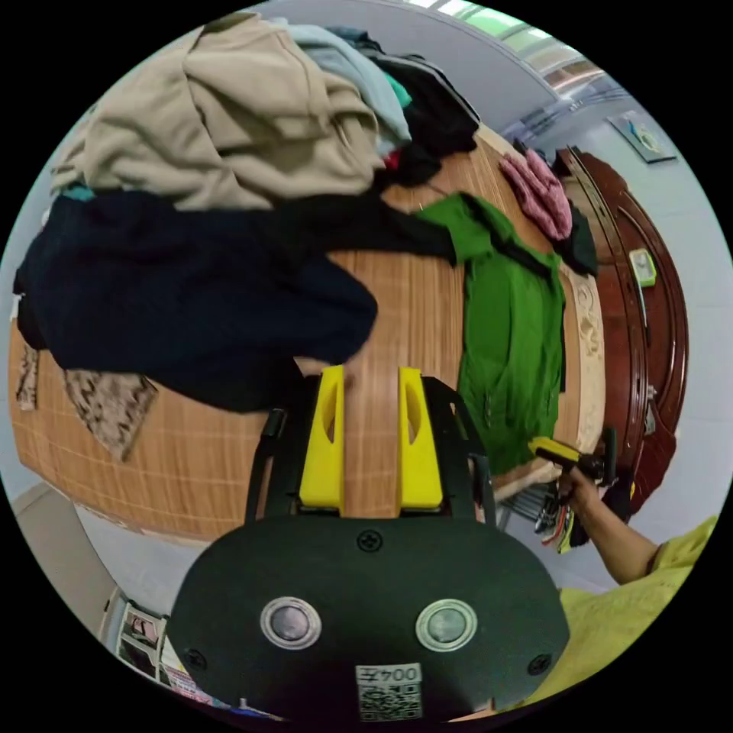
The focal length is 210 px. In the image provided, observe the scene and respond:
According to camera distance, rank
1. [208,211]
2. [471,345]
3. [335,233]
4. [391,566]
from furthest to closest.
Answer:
[471,345], [335,233], [208,211], [391,566]

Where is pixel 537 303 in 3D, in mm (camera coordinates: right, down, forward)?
(475, -197, 473)

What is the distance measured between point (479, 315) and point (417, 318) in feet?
0.497

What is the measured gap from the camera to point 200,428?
0.724 feet

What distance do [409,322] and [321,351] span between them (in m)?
0.146

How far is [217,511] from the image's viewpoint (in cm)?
22.2

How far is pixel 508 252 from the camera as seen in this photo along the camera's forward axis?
414 mm

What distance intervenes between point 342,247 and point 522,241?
1.870 ft

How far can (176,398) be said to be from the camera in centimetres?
21.2

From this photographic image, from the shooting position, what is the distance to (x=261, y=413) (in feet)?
0.823

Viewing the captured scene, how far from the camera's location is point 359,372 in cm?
30.2

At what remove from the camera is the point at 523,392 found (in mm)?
432

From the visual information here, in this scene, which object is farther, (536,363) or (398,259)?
(536,363)

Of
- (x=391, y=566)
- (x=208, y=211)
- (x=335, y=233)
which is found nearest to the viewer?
(x=391, y=566)

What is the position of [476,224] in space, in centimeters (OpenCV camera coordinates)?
(24.2, -33.3, 37.6)

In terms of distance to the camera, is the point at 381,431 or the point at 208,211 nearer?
the point at 208,211

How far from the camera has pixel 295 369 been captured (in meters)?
0.265

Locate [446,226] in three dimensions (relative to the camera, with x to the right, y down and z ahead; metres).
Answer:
(0.150, -0.285, 0.343)

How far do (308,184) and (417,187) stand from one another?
11.04 inches

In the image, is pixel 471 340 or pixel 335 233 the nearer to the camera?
pixel 335 233

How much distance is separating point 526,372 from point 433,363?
29.1 centimetres

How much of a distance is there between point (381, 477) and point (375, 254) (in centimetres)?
36.5

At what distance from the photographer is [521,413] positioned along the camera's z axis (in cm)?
42.8
